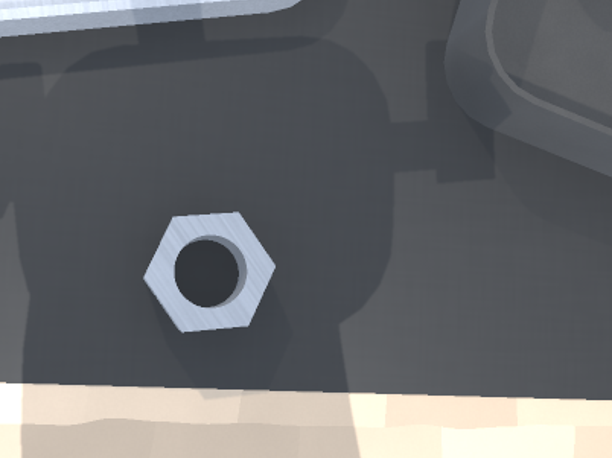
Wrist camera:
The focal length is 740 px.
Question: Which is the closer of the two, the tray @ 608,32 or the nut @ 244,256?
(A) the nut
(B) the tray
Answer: A

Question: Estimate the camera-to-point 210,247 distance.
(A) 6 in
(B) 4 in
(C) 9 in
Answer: C

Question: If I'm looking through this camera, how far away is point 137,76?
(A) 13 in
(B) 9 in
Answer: B

